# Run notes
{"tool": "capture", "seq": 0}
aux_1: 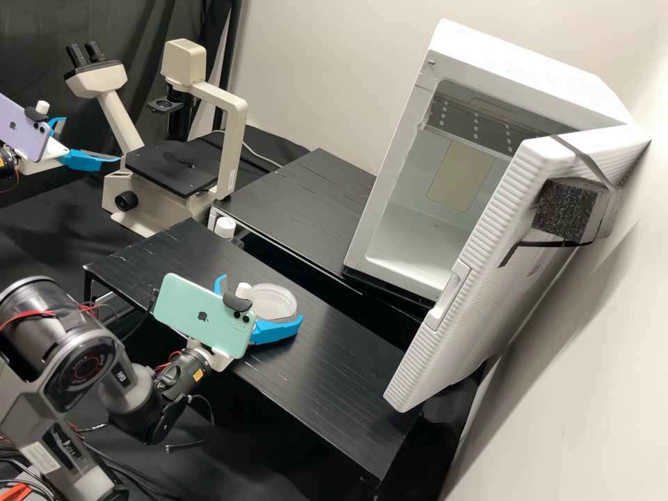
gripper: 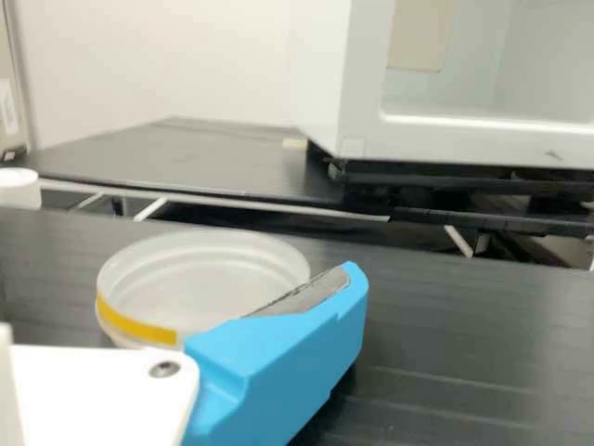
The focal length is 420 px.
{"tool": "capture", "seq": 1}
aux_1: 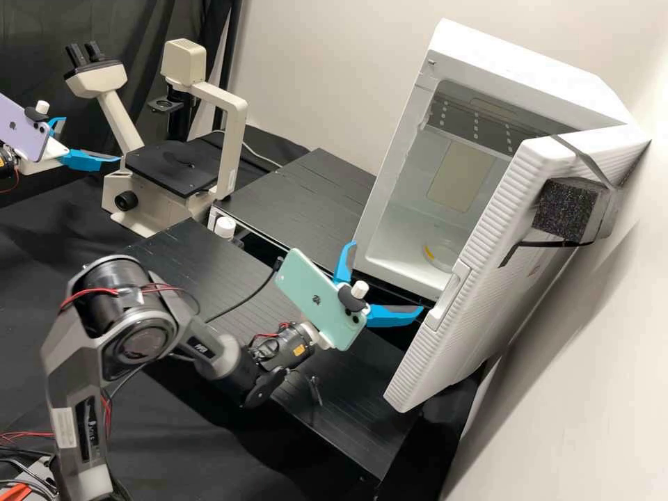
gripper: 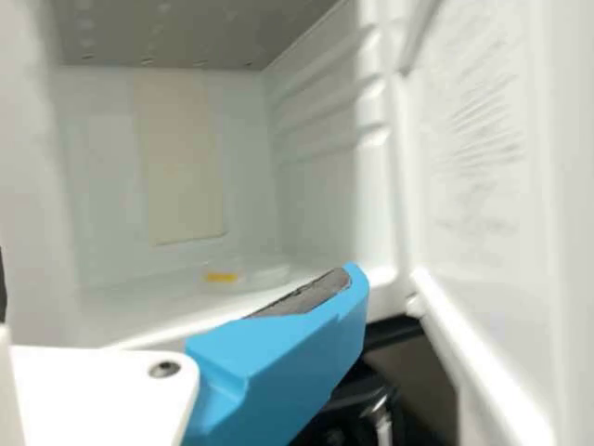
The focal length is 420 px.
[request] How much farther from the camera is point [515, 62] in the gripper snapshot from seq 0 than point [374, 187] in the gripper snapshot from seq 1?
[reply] 0.160 meters
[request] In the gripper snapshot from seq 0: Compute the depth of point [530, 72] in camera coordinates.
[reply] 0.534 meters
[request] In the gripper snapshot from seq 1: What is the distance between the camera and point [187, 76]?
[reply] 0.538 meters
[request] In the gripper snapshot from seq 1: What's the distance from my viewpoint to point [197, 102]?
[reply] 0.542 meters
